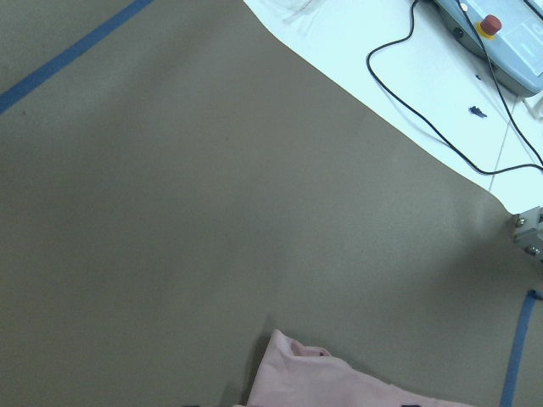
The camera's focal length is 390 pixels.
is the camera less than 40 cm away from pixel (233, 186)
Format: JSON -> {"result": true}
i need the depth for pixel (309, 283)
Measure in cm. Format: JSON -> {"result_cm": 27}
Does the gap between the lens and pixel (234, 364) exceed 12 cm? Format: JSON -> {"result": true}
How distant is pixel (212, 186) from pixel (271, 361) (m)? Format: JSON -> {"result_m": 0.12}
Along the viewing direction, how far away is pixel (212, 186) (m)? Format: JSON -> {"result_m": 0.27}
